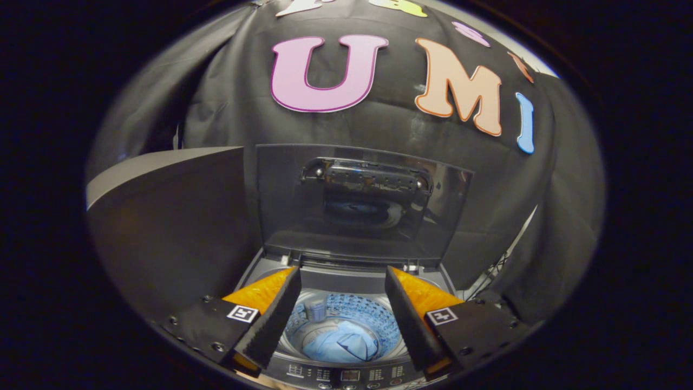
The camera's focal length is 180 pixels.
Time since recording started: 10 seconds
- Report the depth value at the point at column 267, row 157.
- Around 0.232 m
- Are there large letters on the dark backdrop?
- Yes, there are large colourful letters on the dark backdrop.
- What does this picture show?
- A two-fingered gripper is held over an open top-loading washing machine with blue fabric inside, in front of a black backdrop with colourful letters.
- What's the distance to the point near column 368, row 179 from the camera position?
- Around 0.229 m
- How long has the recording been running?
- 10 seconds
